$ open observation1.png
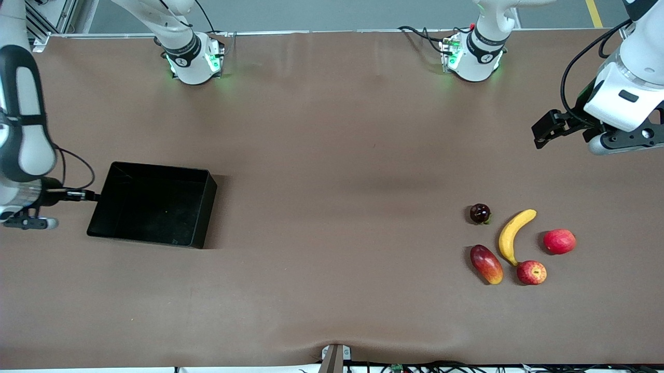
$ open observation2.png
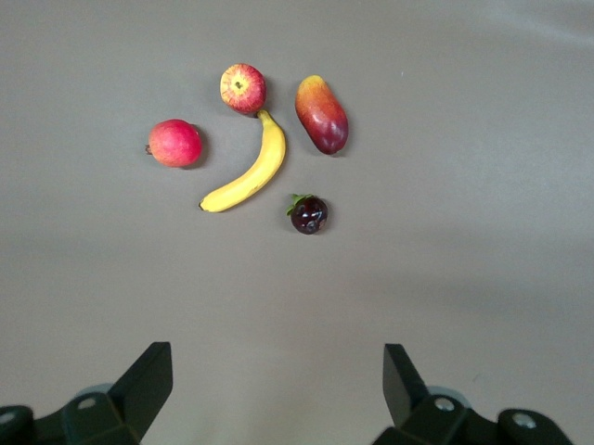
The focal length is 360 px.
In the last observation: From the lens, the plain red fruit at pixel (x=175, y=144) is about 55 centimeters away.
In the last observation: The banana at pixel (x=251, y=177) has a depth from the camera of 57 centimeters.
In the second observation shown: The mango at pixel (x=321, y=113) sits 53 centimeters from the camera.
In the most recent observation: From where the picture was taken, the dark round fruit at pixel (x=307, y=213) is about 56 centimeters away.
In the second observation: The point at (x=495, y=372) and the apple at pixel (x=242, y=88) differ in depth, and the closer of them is the apple at pixel (x=242, y=88).
